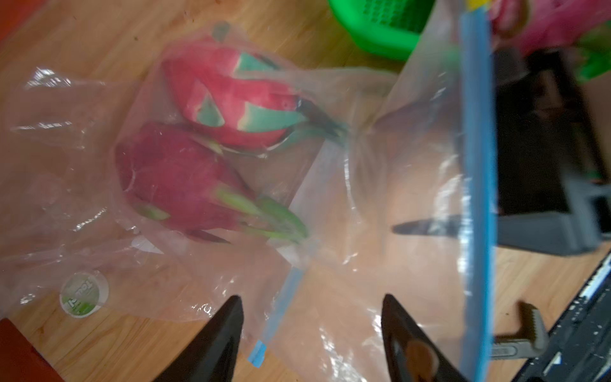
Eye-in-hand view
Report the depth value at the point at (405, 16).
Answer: 0.267 m.
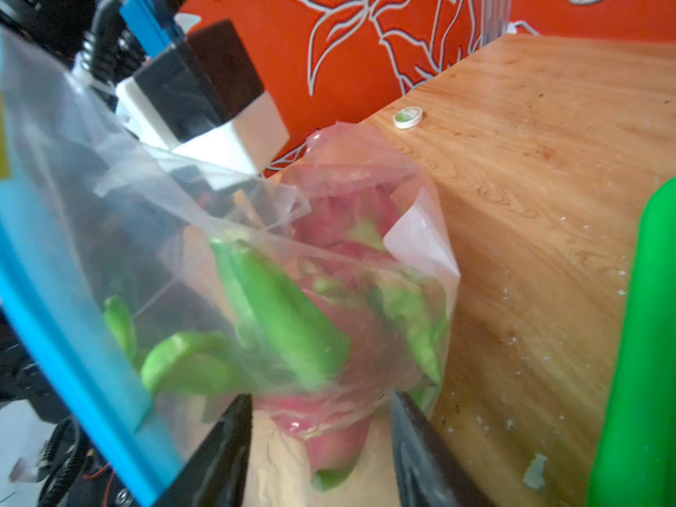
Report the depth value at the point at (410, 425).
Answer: 0.082 m.
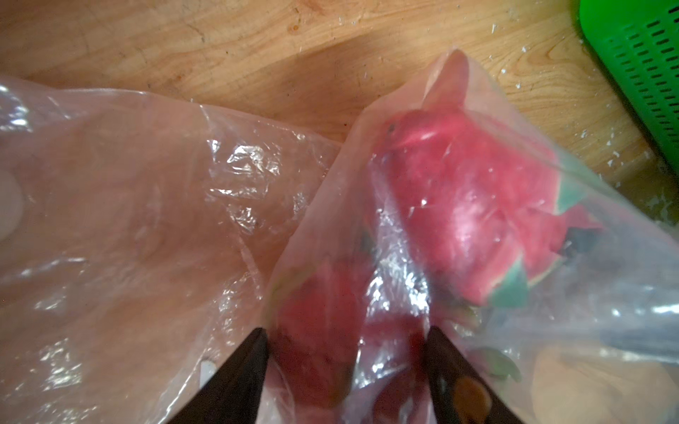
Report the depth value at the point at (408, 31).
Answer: 0.166 m.
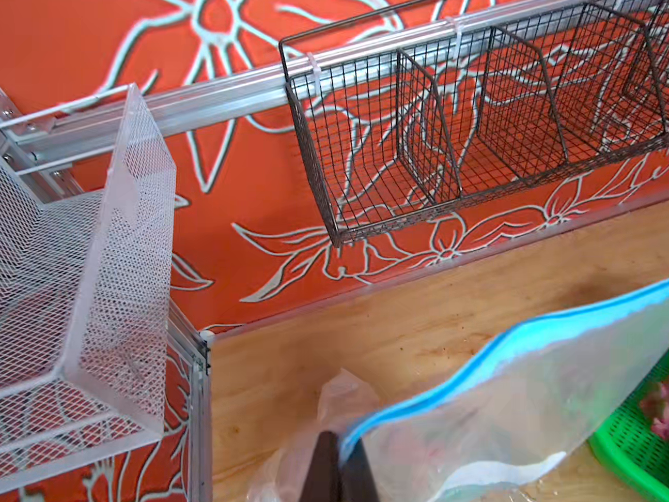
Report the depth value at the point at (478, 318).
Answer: 0.582 m.
